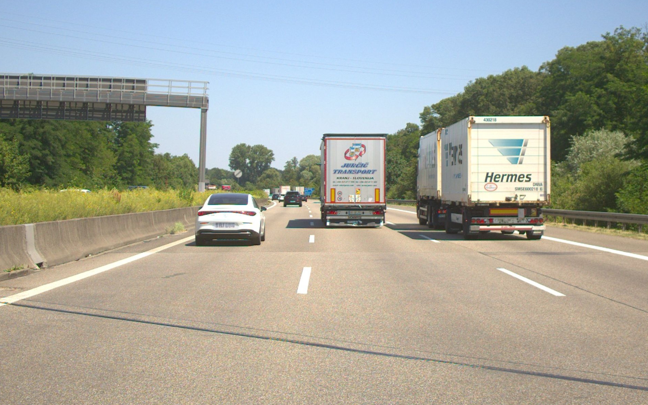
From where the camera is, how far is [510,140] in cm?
3490

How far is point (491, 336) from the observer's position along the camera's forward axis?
12.2 metres

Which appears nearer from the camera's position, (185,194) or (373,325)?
(373,325)

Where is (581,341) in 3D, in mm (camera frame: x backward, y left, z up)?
(-11861, -2606, -1404)

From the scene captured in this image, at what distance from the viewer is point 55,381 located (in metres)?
9.11

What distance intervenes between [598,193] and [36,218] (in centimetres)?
3525

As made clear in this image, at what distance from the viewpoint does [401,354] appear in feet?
35.5

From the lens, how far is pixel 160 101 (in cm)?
7495

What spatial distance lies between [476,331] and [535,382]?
10.9 feet

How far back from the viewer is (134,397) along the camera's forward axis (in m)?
8.48

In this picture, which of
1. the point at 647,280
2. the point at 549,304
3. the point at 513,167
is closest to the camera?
the point at 549,304

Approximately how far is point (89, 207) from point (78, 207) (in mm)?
2042

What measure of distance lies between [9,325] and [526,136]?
24.3m

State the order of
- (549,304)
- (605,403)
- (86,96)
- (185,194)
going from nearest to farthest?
1. (605,403)
2. (549,304)
3. (185,194)
4. (86,96)

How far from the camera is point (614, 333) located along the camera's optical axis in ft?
41.1

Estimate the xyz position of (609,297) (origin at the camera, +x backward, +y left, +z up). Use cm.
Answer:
(-1686, -411, -136)

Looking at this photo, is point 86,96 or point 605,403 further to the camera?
point 86,96

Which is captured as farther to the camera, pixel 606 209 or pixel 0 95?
pixel 0 95

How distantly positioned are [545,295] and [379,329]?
4941mm

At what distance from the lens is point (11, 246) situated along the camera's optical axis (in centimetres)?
2055

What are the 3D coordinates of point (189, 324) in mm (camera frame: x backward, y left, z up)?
(-13000, 1493, -1346)

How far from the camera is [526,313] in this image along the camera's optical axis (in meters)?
14.4

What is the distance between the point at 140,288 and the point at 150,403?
30.9 ft
